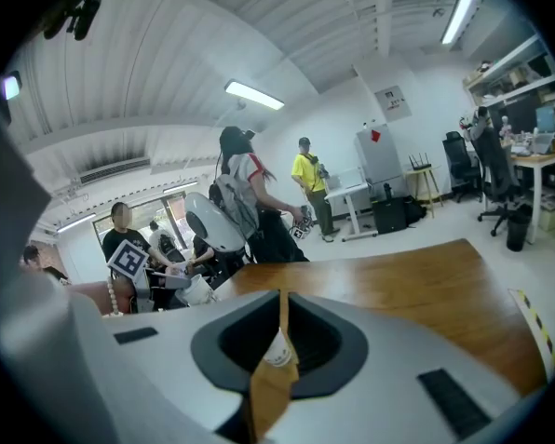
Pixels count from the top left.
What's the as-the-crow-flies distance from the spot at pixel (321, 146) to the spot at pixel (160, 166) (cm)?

Roughly 389.8 cm

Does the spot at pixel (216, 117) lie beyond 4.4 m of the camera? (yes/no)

No

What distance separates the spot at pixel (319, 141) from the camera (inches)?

Roughly 102.9 in

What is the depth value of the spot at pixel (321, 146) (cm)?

Roughly 263.9 cm

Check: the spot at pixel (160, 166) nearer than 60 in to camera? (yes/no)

No

